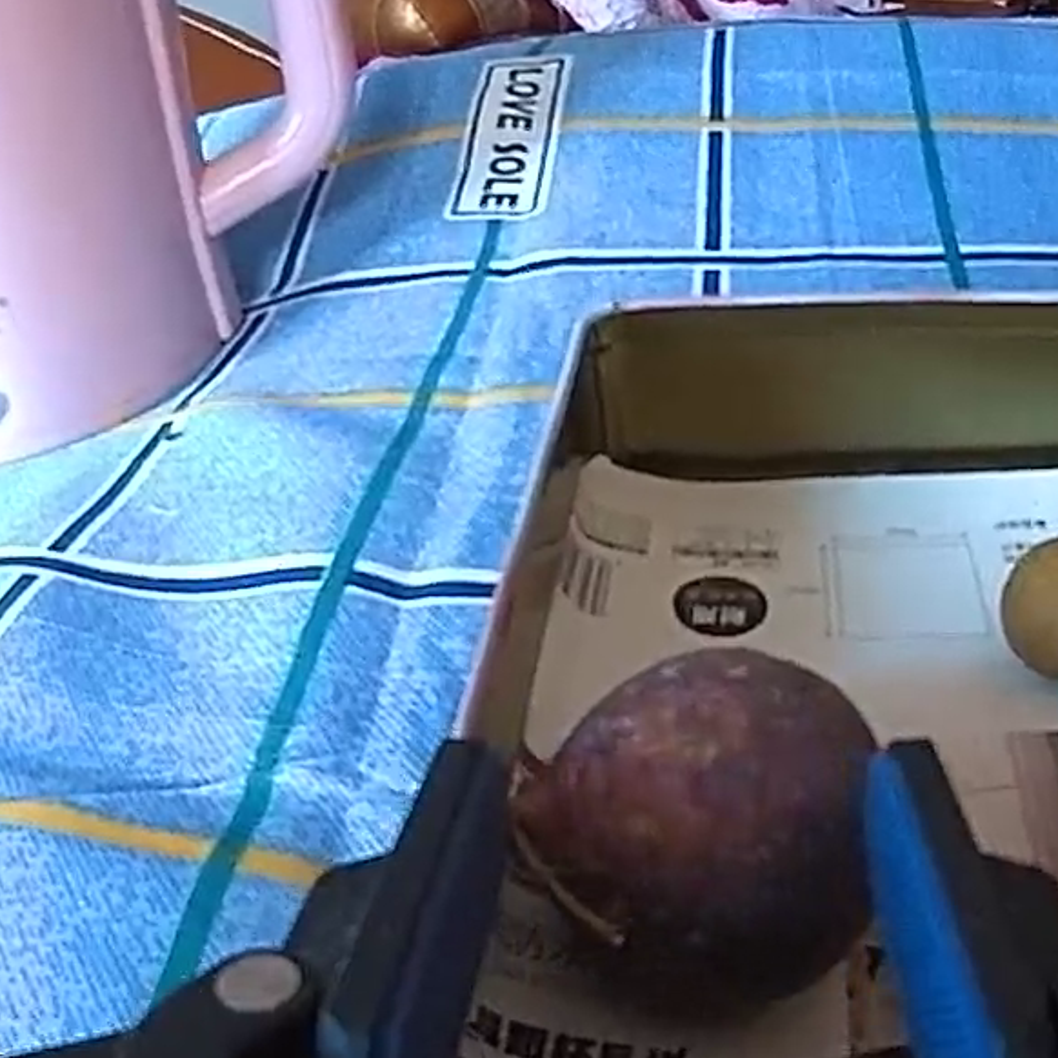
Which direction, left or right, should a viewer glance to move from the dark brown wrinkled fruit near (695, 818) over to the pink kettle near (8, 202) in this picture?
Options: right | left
left
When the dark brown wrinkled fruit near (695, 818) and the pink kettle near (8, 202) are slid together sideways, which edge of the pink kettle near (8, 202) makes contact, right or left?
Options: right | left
right
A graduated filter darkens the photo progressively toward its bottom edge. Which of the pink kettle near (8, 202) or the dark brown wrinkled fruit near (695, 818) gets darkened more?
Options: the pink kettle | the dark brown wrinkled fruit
the dark brown wrinkled fruit
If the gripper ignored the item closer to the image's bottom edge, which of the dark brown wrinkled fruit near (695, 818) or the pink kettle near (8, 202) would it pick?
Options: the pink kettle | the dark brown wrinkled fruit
the pink kettle
